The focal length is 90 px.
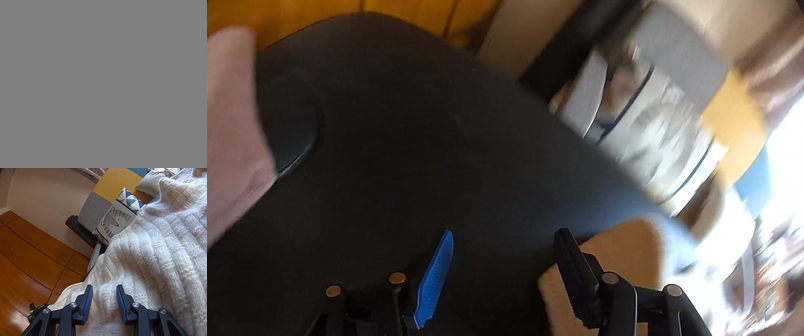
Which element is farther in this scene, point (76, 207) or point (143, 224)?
point (76, 207)

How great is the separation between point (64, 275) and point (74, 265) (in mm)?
234

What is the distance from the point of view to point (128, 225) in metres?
0.669

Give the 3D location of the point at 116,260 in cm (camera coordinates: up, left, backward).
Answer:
(-1.6, -2.4, -17.5)

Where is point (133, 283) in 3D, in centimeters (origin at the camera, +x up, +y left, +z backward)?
(-4.4, -4.2, -12.1)

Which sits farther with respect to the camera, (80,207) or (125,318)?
(80,207)

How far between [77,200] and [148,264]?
1213 mm

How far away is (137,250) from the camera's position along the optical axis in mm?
133

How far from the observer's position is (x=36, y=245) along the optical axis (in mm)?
1050

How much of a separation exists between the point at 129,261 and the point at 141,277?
0.125ft

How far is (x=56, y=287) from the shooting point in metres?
0.869

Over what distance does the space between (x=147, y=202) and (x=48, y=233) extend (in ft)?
4.715

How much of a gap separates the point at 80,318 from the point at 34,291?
0.985 m

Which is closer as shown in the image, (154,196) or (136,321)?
(136,321)

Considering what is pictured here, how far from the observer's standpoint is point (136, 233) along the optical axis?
18.1 centimetres

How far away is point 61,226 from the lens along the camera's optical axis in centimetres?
123.9

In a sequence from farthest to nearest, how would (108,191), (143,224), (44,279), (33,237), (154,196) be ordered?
(33,237)
(44,279)
(108,191)
(154,196)
(143,224)

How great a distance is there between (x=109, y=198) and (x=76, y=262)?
96.2cm

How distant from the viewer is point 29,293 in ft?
2.072

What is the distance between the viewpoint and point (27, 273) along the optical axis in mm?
746

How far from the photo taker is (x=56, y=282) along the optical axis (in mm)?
914

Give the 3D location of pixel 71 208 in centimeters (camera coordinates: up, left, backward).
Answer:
(58.6, 42.1, -108.9)

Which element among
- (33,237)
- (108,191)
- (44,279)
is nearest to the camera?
(108,191)
